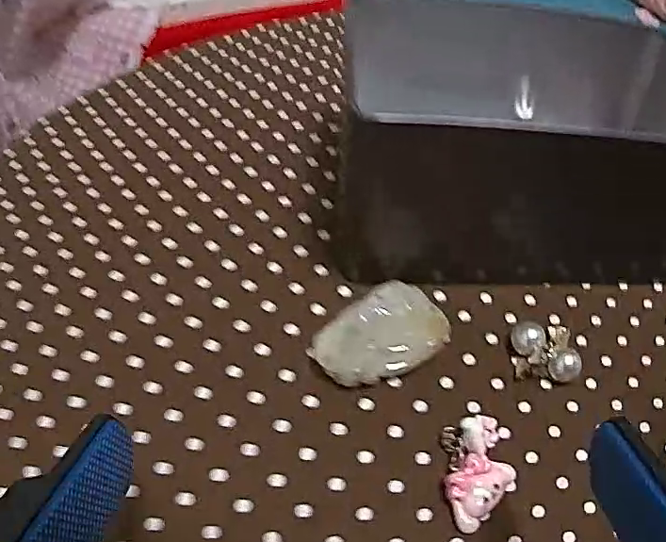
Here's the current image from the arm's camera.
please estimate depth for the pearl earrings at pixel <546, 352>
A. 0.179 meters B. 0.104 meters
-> A
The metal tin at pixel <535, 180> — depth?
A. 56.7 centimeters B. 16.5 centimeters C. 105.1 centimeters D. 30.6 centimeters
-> B
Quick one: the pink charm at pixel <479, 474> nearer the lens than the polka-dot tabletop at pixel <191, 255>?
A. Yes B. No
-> A
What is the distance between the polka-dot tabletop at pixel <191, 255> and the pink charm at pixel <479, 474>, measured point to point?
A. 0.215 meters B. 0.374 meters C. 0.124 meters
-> C
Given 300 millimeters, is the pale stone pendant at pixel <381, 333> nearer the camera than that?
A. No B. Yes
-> B
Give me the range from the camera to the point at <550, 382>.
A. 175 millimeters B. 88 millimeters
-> A
